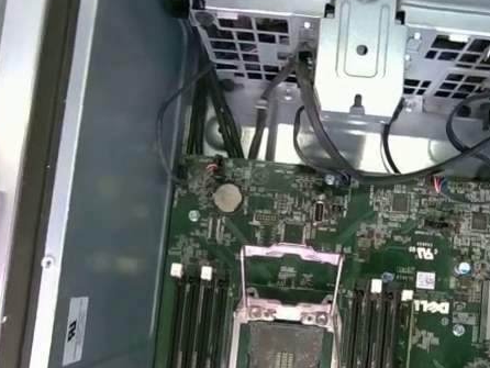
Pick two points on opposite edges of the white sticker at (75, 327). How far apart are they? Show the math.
Physical size ≈ 3.0 cm
Opposite edges: (71, 364), (79, 297)
Size in pixels = sqrt((79 - 71)^2 + (364 - 297)^2) = 67 px
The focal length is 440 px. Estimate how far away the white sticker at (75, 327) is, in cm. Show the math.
Distance from the camera = focal length * physical size / size in pixels = 440 * 3.0 / 67 = 19.7 cm
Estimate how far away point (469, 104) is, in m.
0.334
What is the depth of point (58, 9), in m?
0.166
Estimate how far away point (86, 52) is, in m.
0.166
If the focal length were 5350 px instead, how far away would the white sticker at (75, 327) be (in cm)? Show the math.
Distance from the camera = focal length * physical size / size in pixels = 5350 * 3.0 / 67 = 239.6 cm
